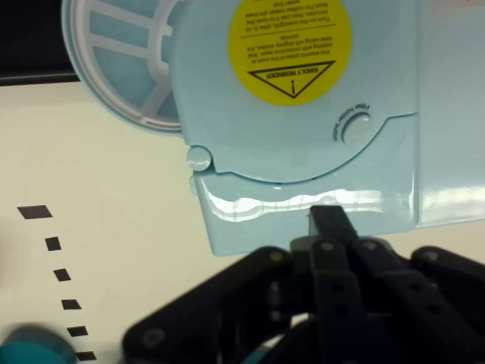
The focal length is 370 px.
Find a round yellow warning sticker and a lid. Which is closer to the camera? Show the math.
Round yellow warning sticker: pixel (289, 46), depth ≈ 19.8 cm
Lid: pixel (118, 31), depth ≈ 23.4 cm
Compare the depths: 19.8 < 23.4
Closer: round yellow warning sticker
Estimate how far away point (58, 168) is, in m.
0.456
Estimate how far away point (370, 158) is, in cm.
22.1
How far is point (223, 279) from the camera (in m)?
0.109
